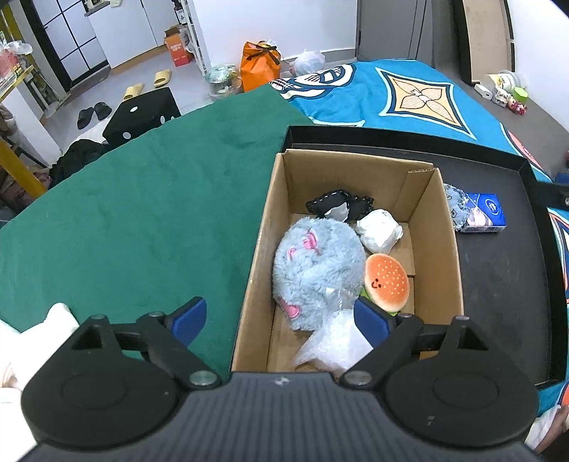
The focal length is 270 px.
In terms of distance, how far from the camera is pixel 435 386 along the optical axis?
0.05 meters

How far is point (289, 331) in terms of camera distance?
9.30 inches

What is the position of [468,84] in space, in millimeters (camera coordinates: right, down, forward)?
(522, -425, 498)

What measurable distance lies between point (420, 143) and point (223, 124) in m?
0.32

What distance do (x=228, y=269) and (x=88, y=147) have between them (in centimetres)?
108.2

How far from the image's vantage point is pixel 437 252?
199mm

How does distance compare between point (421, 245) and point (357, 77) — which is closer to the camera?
point (421, 245)

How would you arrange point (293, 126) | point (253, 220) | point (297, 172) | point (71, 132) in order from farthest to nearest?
point (71, 132) > point (293, 126) > point (253, 220) > point (297, 172)

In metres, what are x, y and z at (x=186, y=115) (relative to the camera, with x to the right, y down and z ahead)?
(-0.180, -0.236, 0.449)

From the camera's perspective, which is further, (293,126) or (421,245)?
(293,126)

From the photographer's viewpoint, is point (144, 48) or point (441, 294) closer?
point (441, 294)

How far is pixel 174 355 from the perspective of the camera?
67mm

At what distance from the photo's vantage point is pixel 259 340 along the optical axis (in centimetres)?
19.4

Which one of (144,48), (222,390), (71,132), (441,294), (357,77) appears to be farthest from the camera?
(144,48)

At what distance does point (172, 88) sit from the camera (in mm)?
1362

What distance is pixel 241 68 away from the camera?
1.11 m

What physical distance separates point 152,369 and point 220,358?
0.21 metres

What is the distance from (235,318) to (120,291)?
0.541 feet

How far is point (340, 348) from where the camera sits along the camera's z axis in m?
0.19

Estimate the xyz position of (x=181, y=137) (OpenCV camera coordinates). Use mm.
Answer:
(-173, -177, 420)

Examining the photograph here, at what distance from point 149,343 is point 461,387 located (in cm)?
9.1

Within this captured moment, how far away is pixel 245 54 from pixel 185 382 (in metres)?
1.35

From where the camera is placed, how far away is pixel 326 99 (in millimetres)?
423
